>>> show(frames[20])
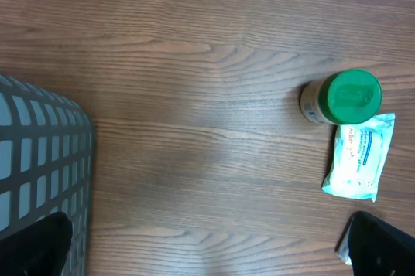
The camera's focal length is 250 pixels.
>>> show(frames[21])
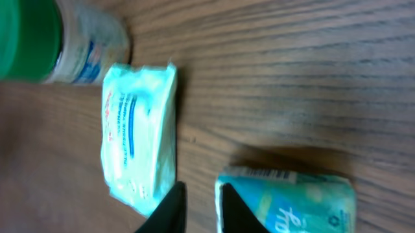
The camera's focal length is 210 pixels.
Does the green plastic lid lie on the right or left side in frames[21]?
left

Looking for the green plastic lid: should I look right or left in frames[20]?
right

